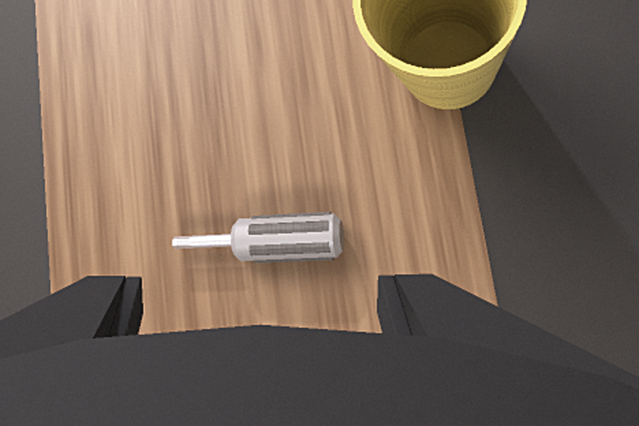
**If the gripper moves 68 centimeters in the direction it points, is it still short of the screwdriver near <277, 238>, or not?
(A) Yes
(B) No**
B

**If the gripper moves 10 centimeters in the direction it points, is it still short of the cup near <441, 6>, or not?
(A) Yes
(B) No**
A

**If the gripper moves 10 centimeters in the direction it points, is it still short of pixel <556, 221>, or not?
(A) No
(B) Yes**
B

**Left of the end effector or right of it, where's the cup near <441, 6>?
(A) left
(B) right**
B

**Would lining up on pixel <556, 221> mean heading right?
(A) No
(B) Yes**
B

